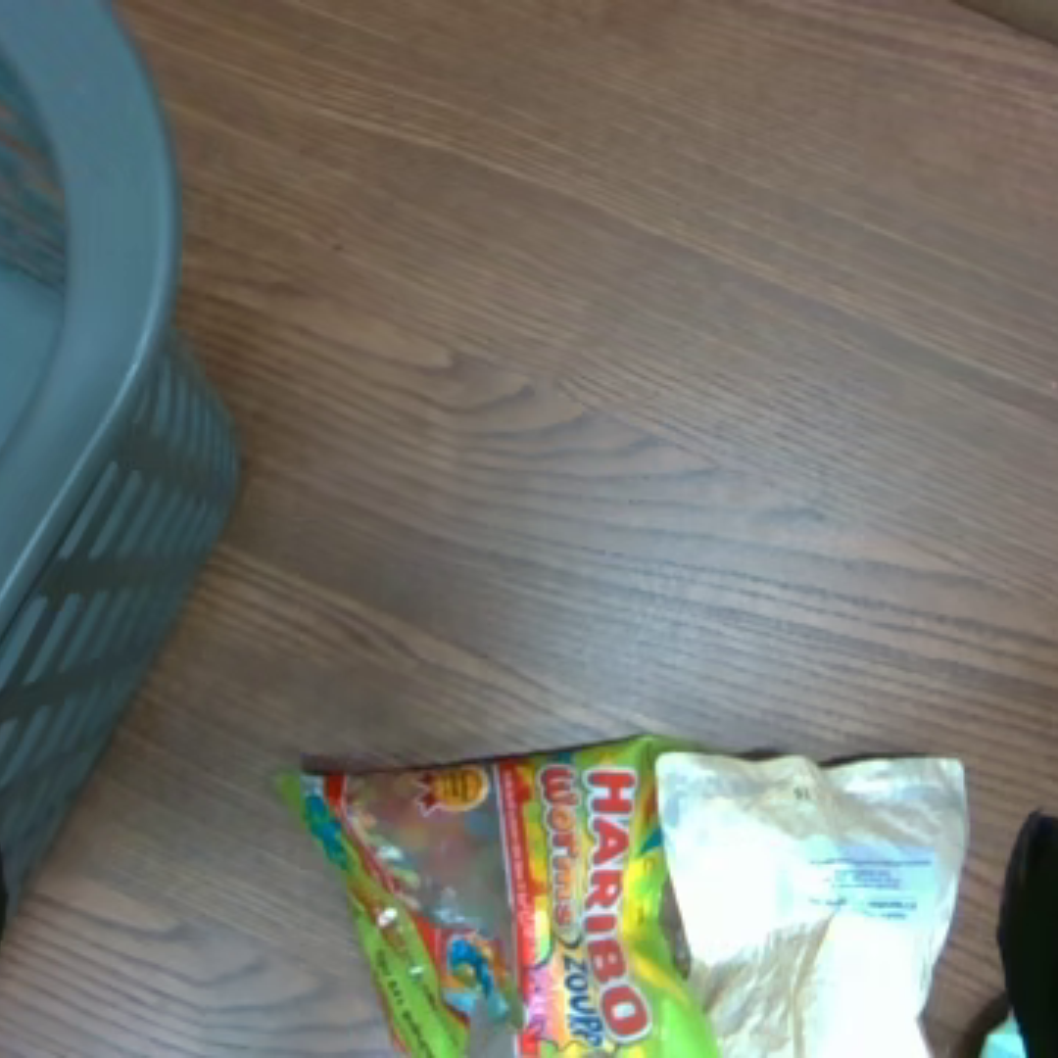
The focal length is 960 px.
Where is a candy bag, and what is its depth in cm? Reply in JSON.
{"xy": [489, 880], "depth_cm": 39.4}
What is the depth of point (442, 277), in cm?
44.4
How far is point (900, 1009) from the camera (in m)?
0.384
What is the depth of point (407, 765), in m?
0.430
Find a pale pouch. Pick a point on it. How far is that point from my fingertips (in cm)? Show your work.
Where the fingertips would meet: at (484, 872), depth ~ 9.5 cm
Pale pouch: at (812, 880), depth ~ 38.1 cm
Forward = object depth - fingertip depth = 38.1 - 9.5 = 28.6 cm
Right of the fingertips ~ 12.9 cm
Down from the fingertips ~ 10.5 cm
Distance = sqrt(forward**2 + right**2 + down**2) = sqrt(28.6**2 + 12.9**2 + 10.5**2) = 33.1 cm
